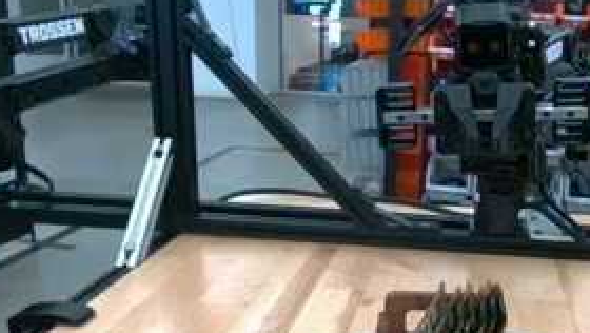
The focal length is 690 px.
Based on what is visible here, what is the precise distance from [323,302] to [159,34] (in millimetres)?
341

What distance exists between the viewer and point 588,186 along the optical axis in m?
2.04

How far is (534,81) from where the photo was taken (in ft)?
1.94

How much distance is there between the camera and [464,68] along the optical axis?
574mm

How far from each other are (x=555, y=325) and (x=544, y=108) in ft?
0.60

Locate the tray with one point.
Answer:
(411, 323)

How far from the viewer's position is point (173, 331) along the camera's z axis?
55.0cm

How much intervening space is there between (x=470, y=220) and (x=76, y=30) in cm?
48.2

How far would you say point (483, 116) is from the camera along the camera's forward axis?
554 mm

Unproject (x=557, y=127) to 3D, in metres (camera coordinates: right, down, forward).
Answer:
(0.220, -0.034, 0.557)

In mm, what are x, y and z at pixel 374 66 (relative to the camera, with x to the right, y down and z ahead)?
(291, -353, 2493)

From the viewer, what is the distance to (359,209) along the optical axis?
747 millimetres

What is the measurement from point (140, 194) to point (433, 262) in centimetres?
30.7

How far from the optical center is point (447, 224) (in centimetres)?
76.3

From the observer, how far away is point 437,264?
0.68 meters
